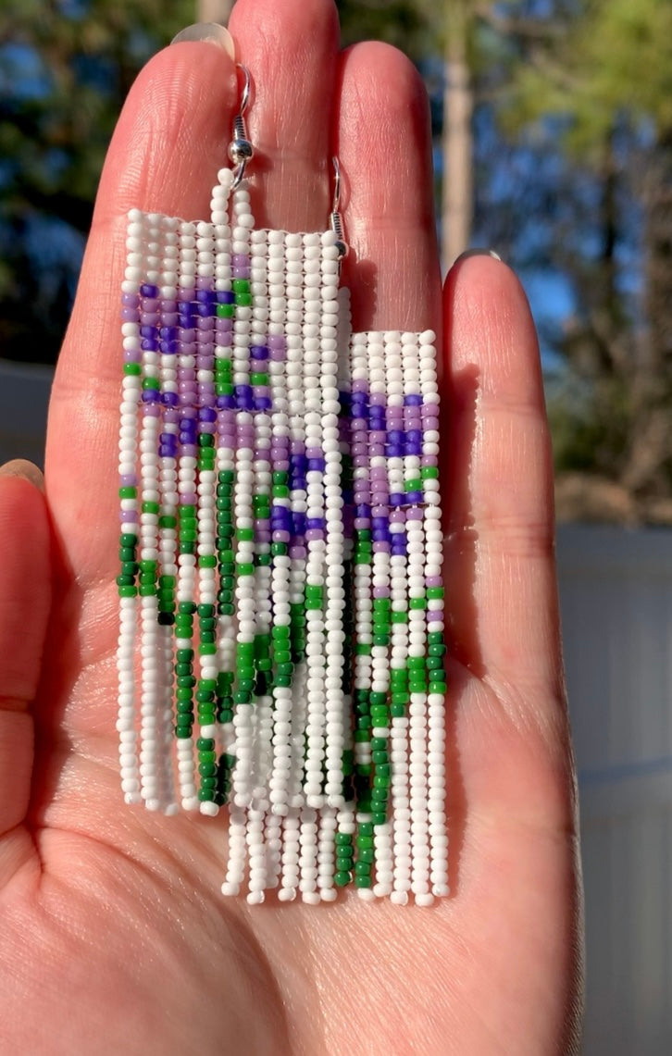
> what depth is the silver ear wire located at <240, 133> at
0.176 meters
